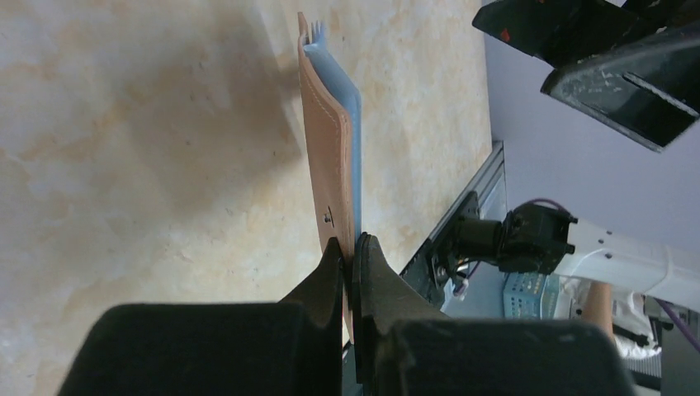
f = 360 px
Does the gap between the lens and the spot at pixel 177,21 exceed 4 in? yes
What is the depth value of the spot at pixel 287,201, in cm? 26.7 cm
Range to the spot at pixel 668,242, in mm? 676 mm
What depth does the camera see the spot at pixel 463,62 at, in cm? 55.3 cm
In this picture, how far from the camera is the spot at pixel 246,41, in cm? 23.0 cm
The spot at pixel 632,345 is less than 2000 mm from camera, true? yes
